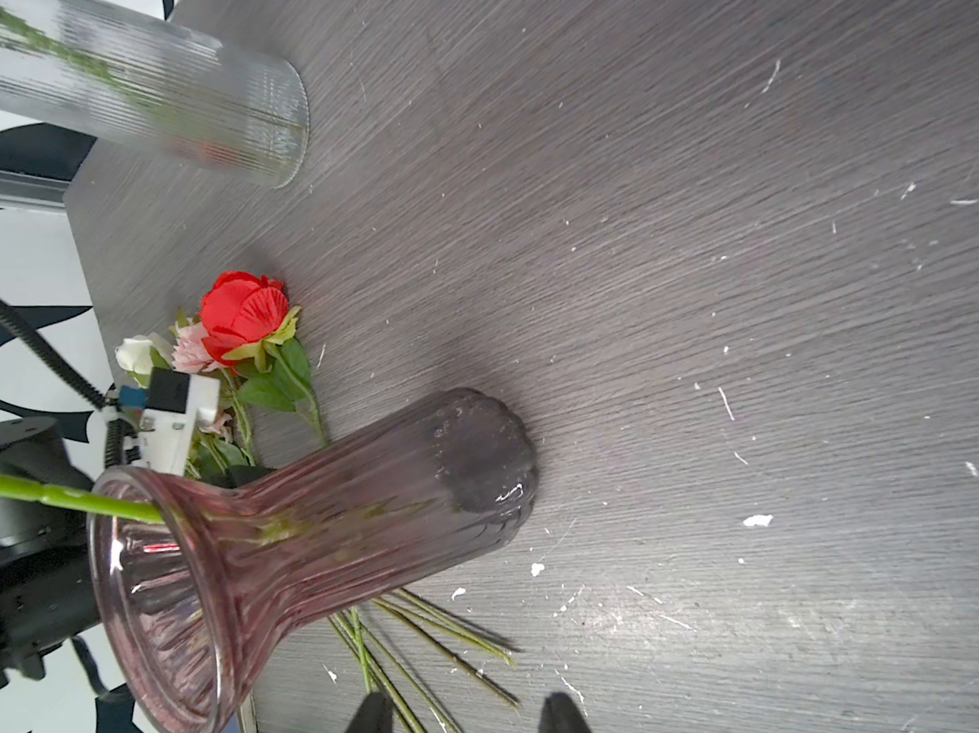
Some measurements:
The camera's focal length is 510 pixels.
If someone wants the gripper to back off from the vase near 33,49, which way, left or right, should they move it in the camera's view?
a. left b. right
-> b. right
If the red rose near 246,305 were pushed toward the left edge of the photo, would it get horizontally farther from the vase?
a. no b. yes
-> a. no
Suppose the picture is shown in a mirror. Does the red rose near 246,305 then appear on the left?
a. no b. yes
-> a. no
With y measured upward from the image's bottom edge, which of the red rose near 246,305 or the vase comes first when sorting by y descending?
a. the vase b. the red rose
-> a. the vase
